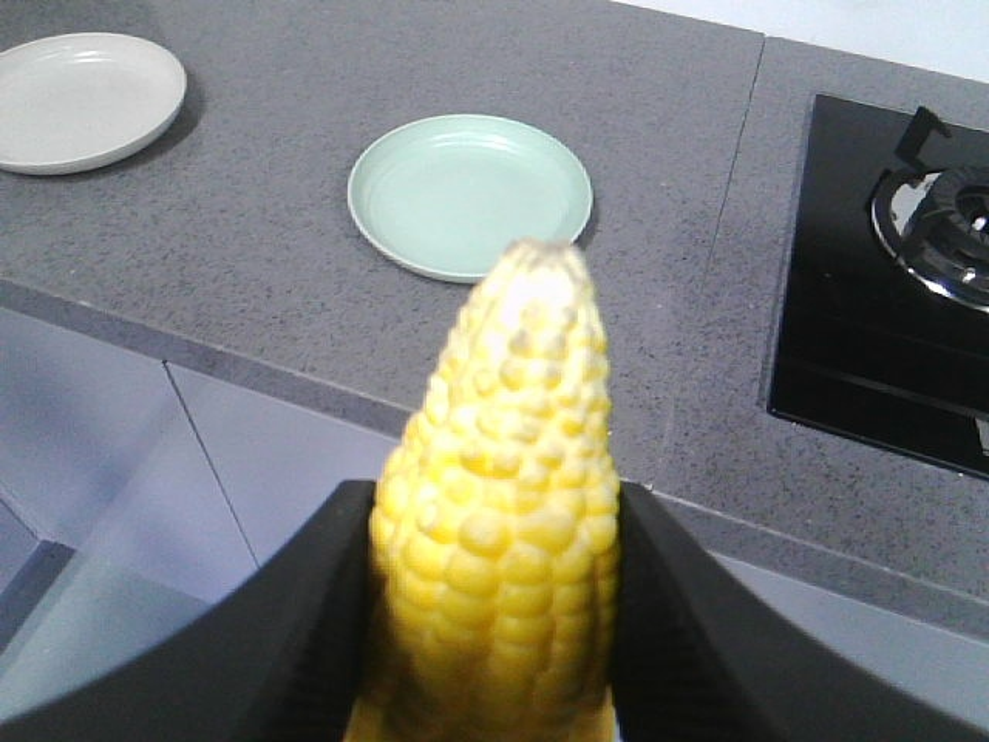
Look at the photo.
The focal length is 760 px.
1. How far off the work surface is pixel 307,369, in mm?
0 mm
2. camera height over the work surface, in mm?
436 mm
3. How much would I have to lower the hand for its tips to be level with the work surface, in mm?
324 mm
